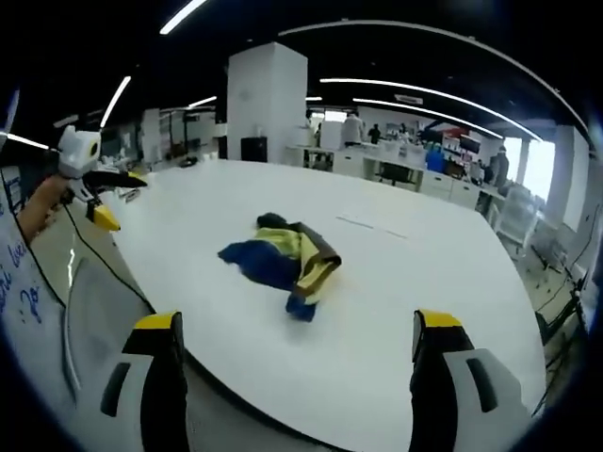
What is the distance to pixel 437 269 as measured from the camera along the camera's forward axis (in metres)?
0.41

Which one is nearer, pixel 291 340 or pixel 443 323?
pixel 443 323

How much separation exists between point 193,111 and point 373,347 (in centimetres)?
778.0

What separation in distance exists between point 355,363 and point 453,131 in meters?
7.95

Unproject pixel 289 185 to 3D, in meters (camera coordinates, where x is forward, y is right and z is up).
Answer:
(0.978, -0.040, 0.206)

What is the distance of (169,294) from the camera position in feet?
1.08

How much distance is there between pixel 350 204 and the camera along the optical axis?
0.78 metres

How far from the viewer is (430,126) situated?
525.6cm

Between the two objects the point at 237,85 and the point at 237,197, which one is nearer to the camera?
the point at 237,197

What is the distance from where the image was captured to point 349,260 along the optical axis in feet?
1.51

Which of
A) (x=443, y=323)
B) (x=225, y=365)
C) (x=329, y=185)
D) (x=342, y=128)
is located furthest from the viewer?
(x=342, y=128)

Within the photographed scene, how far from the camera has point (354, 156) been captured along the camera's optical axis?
2.35 metres

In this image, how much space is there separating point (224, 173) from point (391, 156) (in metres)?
1.97

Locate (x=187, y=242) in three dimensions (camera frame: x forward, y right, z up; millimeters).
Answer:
(497, -306, -45)

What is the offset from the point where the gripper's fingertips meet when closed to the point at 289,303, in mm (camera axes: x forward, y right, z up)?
(151, -23, -58)

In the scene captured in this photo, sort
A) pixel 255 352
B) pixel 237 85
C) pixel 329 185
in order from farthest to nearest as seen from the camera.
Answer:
pixel 237 85, pixel 329 185, pixel 255 352

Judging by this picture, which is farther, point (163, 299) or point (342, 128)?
point (342, 128)

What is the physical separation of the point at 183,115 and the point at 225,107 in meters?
3.89

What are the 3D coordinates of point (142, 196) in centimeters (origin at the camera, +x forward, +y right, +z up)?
(85.6, -86.3, 16.8)

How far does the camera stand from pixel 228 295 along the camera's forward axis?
0.35 metres

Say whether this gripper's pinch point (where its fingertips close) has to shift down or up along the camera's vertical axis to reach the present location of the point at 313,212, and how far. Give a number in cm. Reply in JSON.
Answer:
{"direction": "up", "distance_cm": 10.5}

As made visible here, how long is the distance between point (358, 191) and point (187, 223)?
0.76 meters

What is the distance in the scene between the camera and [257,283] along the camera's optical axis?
38.2cm

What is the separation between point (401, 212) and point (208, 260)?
71.6 cm

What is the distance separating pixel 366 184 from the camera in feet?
3.48

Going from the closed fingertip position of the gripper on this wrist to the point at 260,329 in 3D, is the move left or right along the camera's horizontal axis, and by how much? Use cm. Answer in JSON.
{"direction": "left", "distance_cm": 7.2}

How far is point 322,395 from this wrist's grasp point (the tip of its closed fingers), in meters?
0.18
